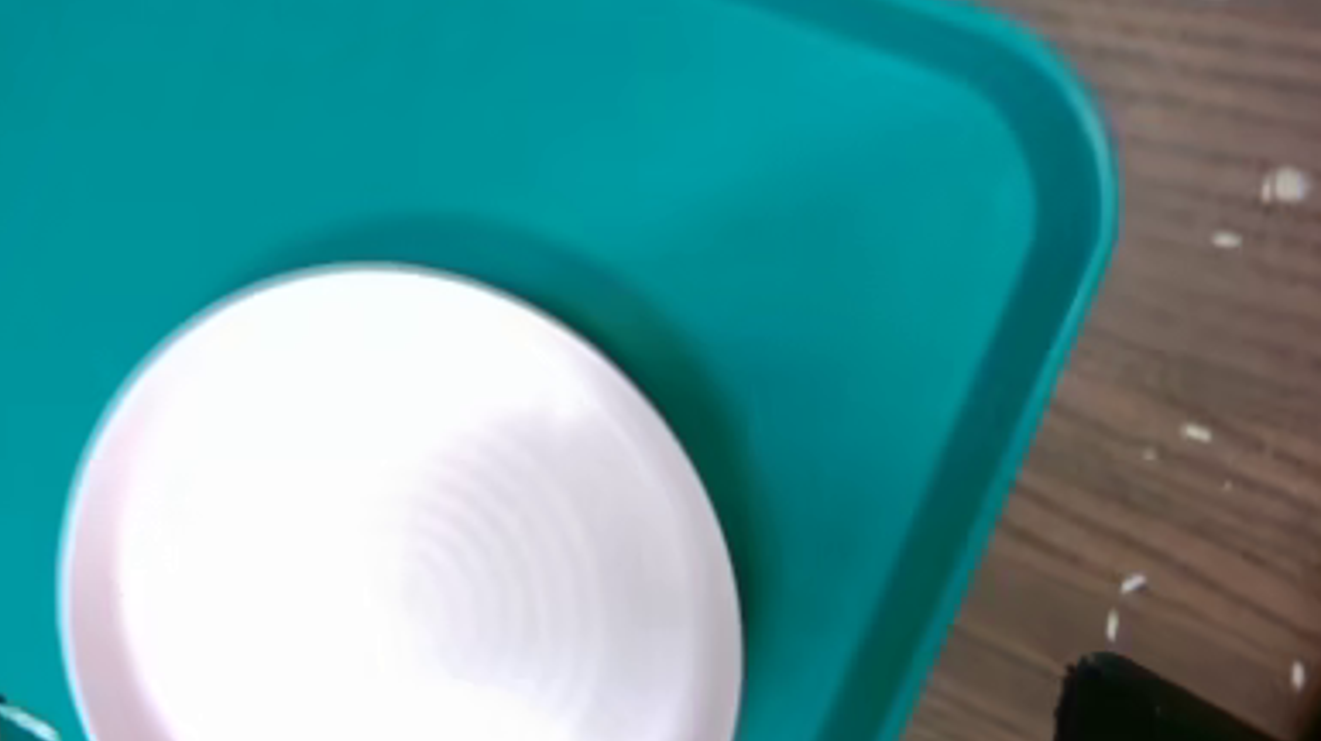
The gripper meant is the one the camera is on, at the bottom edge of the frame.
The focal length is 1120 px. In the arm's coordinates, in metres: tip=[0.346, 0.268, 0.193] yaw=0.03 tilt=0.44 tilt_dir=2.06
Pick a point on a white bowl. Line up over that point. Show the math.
White bowl: at (403, 619)
Where the gripper would land: (681, 414)
Error right in the image ≈ -0.076 m
Error up in the image ≈ -0.060 m
Image right, in the arm's axes = (cos(yaw), sin(yaw)) = (cos(0.03), sin(0.03)) = (1.000, 0.030)
Image up, in the arm's axes = (-sin(yaw), cos(yaw)) = (-0.030, 1.000)
Move = error right × image right + error up × image up = -0.076 × (1.000, 0.030) + (-0.060) × (-0.030, 1.000) = (-0.074, -0.062) m
Target = tip + move = (0.346, 0.268) + (-0.074, -0.062) = (0.272, 0.206) m
Distance to move = √((-0.074)² + (-0.062)²) = 0.097 m
Lined up to begin with (within 0.02 m)? 0.097 ≥ 0.02, so no
